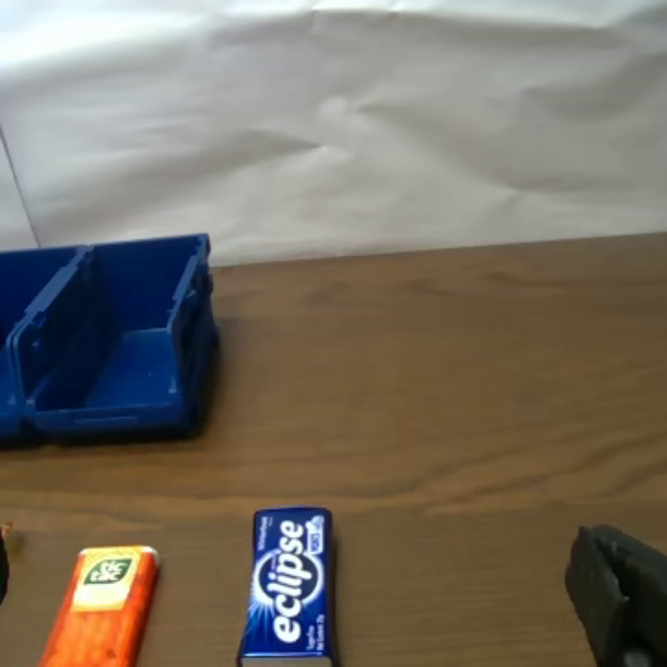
<question>Is the orange box near (104,597) over to the left of my hand?
(A) Yes
(B) No</question>
<answer>A</answer>
<question>Going by the photo, to move the blue box near (288,584) to where the orange box near (104,597) is, would you go right or left?
(A) left
(B) right</question>
<answer>A</answer>
<question>Does a forward move of 60mm take the gripper's fingertips past the blue box near (288,584)?
(A) Yes
(B) No</question>
<answer>B</answer>
<question>Considering only up and down in the image, which one takes the gripper toward the blue box near (288,584)?
(A) up
(B) down</question>
<answer>B</answer>
